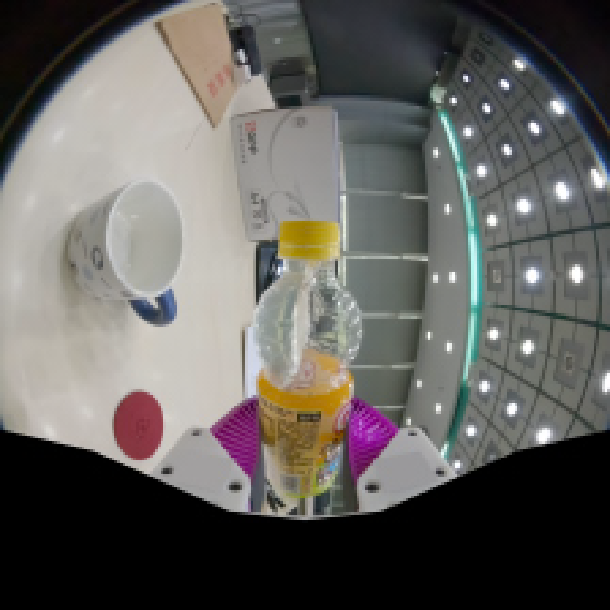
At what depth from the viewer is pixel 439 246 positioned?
4.164 m

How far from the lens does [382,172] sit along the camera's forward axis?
4.571 metres

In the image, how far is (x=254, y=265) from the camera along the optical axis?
0.626 m

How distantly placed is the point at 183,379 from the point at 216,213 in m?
0.296

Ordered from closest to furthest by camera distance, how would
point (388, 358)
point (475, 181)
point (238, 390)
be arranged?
point (238, 390) → point (475, 181) → point (388, 358)

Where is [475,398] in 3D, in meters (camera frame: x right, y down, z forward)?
(2.476, 1.381, 2.582)

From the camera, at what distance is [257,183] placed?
0.475m

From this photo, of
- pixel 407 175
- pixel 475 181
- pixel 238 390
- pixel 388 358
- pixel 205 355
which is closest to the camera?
pixel 205 355

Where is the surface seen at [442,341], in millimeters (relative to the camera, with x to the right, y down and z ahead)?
(2682, 733, 4066)

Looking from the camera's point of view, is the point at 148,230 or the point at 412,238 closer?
the point at 148,230

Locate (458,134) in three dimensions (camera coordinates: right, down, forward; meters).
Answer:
(2.452, -2.707, 2.379)

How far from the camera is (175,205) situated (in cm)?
17.5

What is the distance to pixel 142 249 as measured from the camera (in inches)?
7.51

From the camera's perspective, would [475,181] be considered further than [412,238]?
No

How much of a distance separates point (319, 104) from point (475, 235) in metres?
3.387

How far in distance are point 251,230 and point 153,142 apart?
35.9 cm

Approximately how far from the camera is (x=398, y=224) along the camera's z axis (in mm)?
4852

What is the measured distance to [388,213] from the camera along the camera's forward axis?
15.814ft

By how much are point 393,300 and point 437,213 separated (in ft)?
7.420

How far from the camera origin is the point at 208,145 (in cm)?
32.8

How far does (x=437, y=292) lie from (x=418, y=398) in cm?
265.4

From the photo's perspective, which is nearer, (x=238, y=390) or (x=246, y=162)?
(x=246, y=162)

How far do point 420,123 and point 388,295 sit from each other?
13.247 feet
